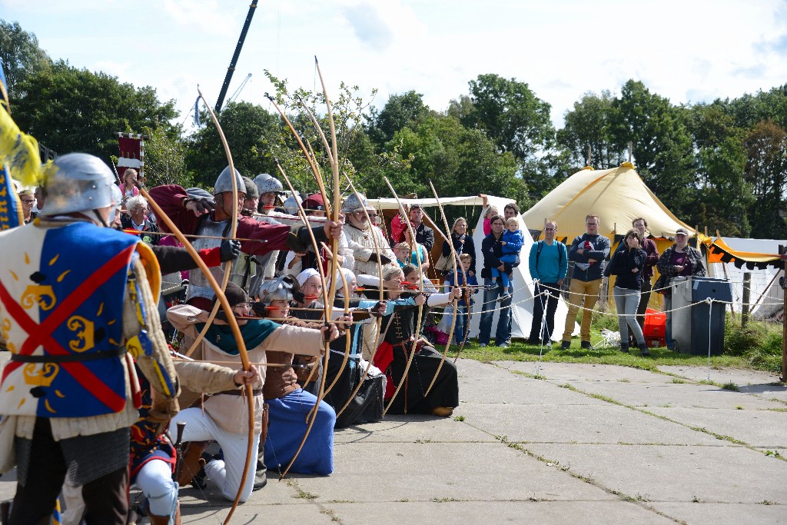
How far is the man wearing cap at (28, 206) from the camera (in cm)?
737.1
